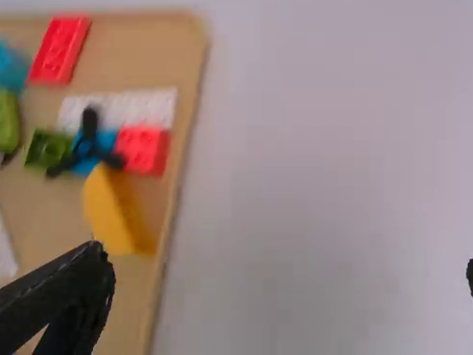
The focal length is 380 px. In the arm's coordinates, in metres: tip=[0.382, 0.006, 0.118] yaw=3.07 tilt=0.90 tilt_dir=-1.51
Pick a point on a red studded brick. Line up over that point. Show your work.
Red studded brick: at (59, 51)
Spot straight below the gripper: (326, 284)
Offset right in the image ≈ -0.208 m
Offset up in the image ≈ 0.177 m
Image right, in the arm's axes = (cos(yaw), sin(yaw)) = (cos(3.07), sin(3.07)) = (-0.997, 0.072)
Image up, in the arm's axes = (-sin(yaw), cos(yaw)) = (-0.072, -0.997)
Move = offset right * image right + offset up * image up = -0.208 * (-0.997, 0.072) + 0.177 * (-0.072, -0.997) = (0.195, -0.191) m
New position = tip + move = (0.382, 0.006) + (0.195, -0.191) = (0.577, -0.185) m
Length of the move = sqrt(0.195^2 + (-0.191)^2) = 0.273 m
Already lined up (within 0.02 m)? 0.273 >= 0.02, so no
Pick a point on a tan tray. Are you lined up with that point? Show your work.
Tan tray: at (167, 49)
Spot straight below the gripper: (326, 284)
Offset right in the image ≈ -0.120 m
Offset up in the image ≈ 0.177 m
Image right, in the arm's axes = (cos(yaw), sin(yaw)) = (cos(3.07), sin(3.07)) = (-0.997, 0.072)
Image up, in the arm's axes = (-sin(yaw), cos(yaw)) = (-0.072, -0.997)
Move = offset right * image right + offset up * image up = -0.120 * (-0.997, 0.072) + 0.177 * (-0.072, -0.997) = (0.107, -0.185) m
New position = tip + move = (0.382, 0.006) + (0.107, -0.185) = (0.489, -0.179) m
Length of the move = sqrt(0.107^2 + (-0.185)^2) = 0.214 m
Lined up (within 0.02 m)? 0.214 >= 0.02, so no
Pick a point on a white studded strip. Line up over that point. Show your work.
White studded strip: at (134, 108)
Spot straight below the gripper: (326, 284)
Offset right in the image ≈ -0.135 m
Offset up in the image ≈ 0.121 m
Image right, in the arm's axes = (cos(yaw), sin(yaw)) = (cos(3.07), sin(3.07)) = (-0.997, 0.072)
Image up, in the arm's axes = (-sin(yaw), cos(yaw)) = (-0.072, -0.997)
Move = offset right * image right + offset up * image up = -0.135 * (-0.997, 0.072) + 0.121 * (-0.072, -0.997) = (0.126, -0.130) m
New position = tip + move = (0.382, 0.006) + (0.126, -0.130) = (0.508, -0.124) m
Length of the move = sqrt(0.126^2 + (-0.130)^2) = 0.181 m
Already lined up (within 0.02 m)? 0.181 >= 0.02, so no
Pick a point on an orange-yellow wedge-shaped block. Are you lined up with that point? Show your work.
Orange-yellow wedge-shaped block: at (119, 212)
Spot straight below the gripper: (326, 284)
Offset right in the image ≈ -0.122 m
Offset up in the image ≈ 0.040 m
Image right, in the arm's axes = (cos(yaw), sin(yaw)) = (cos(3.07), sin(3.07)) = (-0.997, 0.072)
Image up, in the arm's axes = (-sin(yaw), cos(yaw)) = (-0.072, -0.997)
Move = offset right * image right + offset up * image up = -0.122 * (-0.997, 0.072) + 0.040 * (-0.072, -0.997) = (0.119, -0.049) m
New position = tip + move = (0.382, 0.006) + (0.119, -0.049) = (0.501, -0.043) m
Length of the move = sqrt(0.119^2 + (-0.049)^2) = 0.129 m
Lined up (within 0.02 m)? 0.129 >= 0.02, so no
